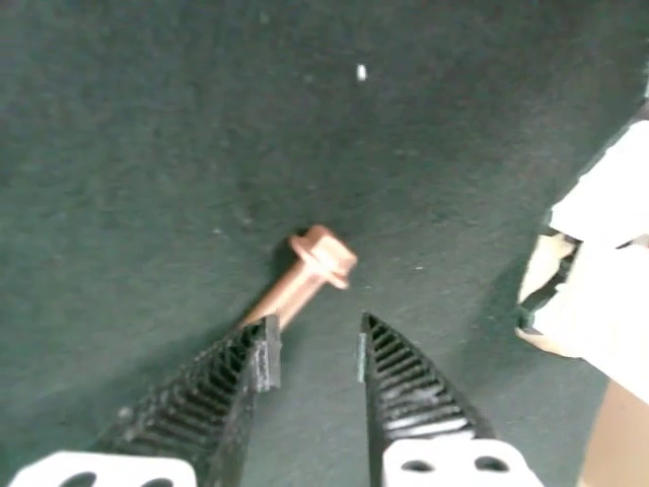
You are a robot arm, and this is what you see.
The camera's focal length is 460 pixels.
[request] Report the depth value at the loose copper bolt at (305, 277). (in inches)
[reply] Its depth is about 5.4 inches.
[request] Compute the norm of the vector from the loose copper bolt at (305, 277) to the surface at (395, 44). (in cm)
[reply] The distance is about 7.0 centimeters.
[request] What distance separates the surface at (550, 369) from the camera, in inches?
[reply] Roughly 9.9 inches from the viewpoint.
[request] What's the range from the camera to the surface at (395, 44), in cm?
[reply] It's about 12.7 centimeters away.
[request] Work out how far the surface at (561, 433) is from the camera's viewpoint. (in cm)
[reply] 29.9 centimeters.
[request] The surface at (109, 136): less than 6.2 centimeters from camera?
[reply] No
